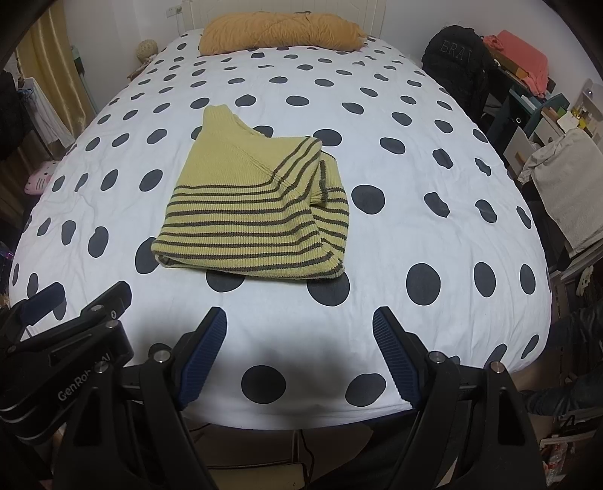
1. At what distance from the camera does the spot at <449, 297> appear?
About 295 millimeters
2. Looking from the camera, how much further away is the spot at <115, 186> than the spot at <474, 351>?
About 114 millimeters
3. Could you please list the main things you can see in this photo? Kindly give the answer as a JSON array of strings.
["bed", "polka-dot sheet", "striped knitted garment", "pillow", "black backpack", "curtain", "robot gripper"]
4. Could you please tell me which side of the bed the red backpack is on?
The backpack is black; it's on the right.
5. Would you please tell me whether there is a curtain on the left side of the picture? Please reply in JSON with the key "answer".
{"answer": "yes"}
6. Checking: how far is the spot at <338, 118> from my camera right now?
About 485 millimeters
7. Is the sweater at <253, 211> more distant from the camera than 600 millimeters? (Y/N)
N
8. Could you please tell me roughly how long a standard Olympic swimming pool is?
An Olympic swimming pool is 50 metres long.
